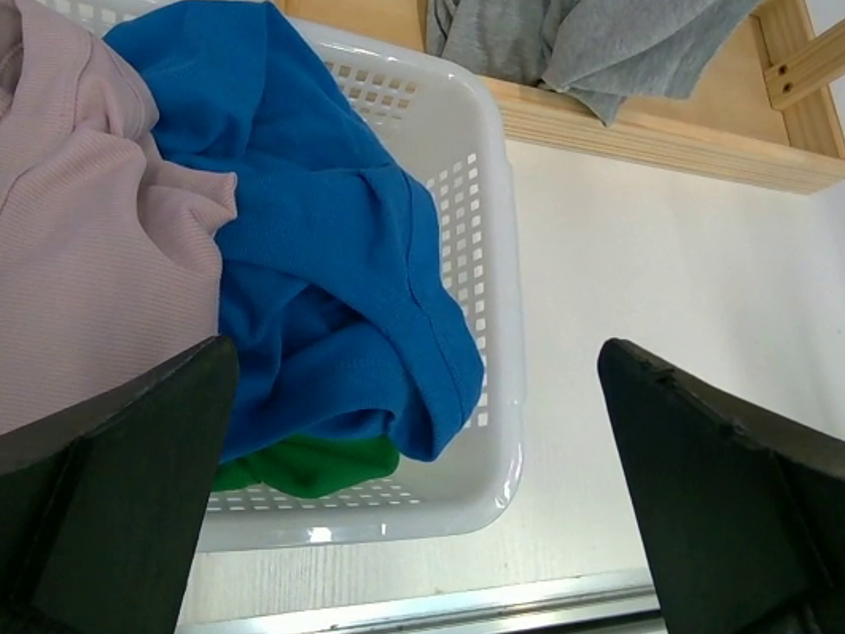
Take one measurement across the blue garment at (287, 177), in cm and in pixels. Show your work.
Actual size ≈ 25.0 cm
Endpoints: (244, 2), (362, 480)
Apparent size = √((362 - 244)² + (480 - 2)²) = 492 px
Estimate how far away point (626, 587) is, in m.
0.433
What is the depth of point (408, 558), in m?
0.381
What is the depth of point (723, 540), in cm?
8.7
